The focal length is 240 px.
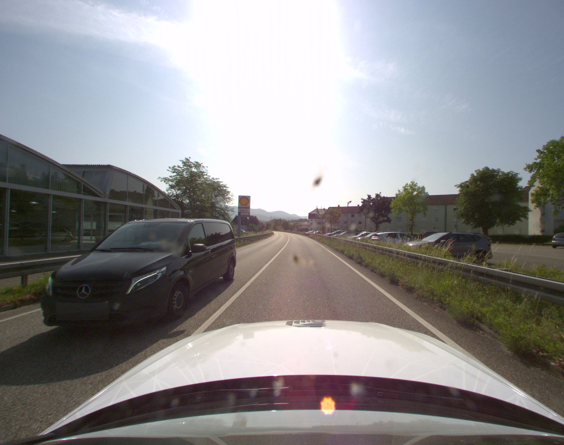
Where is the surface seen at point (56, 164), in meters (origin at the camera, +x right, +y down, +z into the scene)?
(-14.02, -3.54, 16.53)

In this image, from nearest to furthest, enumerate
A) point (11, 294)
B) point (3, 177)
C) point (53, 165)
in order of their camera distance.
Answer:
point (11, 294) < point (3, 177) < point (53, 165)

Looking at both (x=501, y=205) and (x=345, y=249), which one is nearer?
(x=345, y=249)

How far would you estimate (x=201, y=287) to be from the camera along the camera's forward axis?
541cm

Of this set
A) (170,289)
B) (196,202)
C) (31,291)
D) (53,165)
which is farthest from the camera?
(196,202)

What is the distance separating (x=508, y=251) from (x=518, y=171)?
3123cm

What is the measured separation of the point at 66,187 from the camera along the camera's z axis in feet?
56.9

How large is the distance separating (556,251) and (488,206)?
94.1 feet

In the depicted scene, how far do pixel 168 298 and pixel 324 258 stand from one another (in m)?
9.23

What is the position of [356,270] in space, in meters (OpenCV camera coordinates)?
(2.82, 1.77, 8.79)

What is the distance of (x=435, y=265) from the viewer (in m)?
5.18

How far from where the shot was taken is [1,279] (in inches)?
221

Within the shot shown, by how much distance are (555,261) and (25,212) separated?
168 ft

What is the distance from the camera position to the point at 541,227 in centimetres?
3535

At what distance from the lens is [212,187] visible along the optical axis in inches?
2803

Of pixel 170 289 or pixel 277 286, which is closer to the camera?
pixel 170 289

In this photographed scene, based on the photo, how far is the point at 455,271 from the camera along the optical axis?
15.3 feet

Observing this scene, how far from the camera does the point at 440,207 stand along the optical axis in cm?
5619

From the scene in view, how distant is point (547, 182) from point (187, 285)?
114 ft

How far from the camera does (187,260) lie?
5126mm

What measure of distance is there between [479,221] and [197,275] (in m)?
49.1

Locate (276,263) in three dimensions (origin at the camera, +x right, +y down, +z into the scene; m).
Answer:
(-0.21, 1.88, 11.08)

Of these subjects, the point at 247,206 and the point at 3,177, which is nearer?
the point at 3,177
